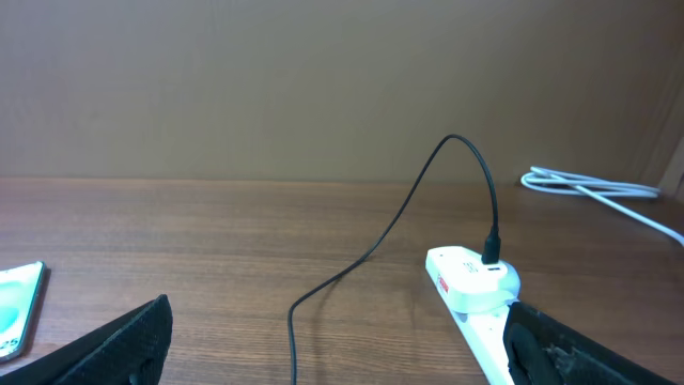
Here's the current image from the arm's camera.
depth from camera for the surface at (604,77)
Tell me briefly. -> 54.9 centimetres.
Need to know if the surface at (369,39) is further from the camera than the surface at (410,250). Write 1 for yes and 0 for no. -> 1
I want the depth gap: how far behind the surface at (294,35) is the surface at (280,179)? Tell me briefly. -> by 10.9 centimetres
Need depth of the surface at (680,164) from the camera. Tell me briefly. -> Depth: 57.0 centimetres.
